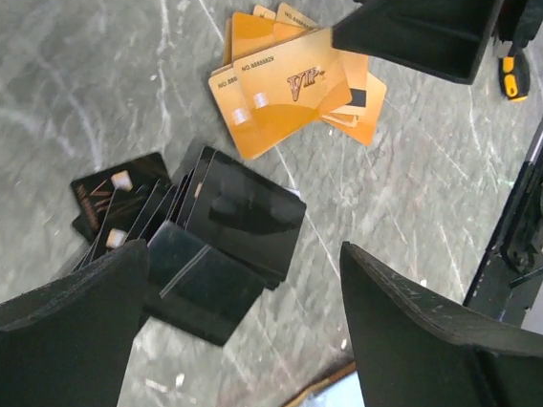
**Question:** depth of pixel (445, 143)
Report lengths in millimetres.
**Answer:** About 394 mm.

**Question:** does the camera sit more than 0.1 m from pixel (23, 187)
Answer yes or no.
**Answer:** Yes.

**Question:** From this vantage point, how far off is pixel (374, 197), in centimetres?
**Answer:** About 34.6 cm.

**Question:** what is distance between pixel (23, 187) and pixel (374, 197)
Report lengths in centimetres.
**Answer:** About 25.4 cm.

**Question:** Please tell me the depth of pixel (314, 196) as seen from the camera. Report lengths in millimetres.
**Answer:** About 310 mm.

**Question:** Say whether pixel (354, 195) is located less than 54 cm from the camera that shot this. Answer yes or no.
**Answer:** Yes.

